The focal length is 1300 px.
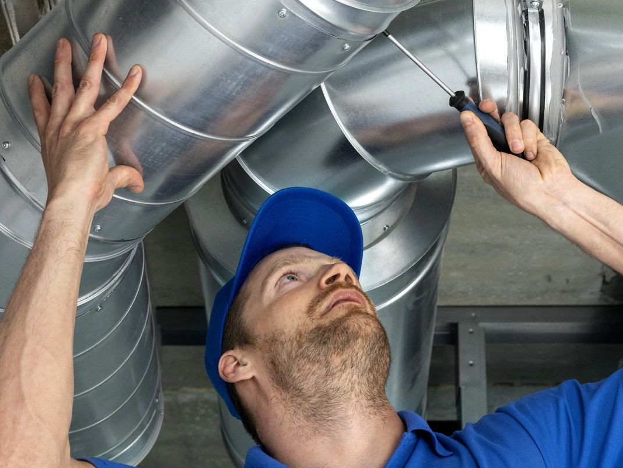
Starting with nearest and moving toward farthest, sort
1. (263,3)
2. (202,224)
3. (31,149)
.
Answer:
(263,3) < (31,149) < (202,224)

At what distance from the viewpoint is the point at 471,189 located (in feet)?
8.98

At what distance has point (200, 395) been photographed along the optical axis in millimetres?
3686

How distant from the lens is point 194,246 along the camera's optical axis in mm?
2648

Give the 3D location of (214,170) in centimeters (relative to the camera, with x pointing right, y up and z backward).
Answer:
(-13, 8, -174)

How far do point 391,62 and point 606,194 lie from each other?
0.41 meters

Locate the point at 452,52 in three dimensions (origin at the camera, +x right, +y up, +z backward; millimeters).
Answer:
(192, 248, -1763)

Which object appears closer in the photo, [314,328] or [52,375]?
[52,375]

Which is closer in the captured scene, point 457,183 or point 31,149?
point 31,149

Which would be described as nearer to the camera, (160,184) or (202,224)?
(160,184)

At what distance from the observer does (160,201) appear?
1.76 metres

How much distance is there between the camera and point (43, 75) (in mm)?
1668

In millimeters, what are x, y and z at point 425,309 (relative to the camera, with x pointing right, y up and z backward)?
(208, -138, -2367)

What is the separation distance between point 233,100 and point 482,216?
4.46 ft

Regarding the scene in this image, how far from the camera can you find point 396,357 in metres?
2.44

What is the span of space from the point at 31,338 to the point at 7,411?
0.07 meters

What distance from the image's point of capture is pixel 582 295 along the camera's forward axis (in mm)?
3179

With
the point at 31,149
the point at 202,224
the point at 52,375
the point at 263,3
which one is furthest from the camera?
the point at 202,224

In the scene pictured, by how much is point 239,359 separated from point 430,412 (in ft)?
7.18

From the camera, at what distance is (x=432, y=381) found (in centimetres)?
364

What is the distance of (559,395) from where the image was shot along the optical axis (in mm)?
1514

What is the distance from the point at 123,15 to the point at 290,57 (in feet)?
0.67

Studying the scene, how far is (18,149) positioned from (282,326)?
45cm
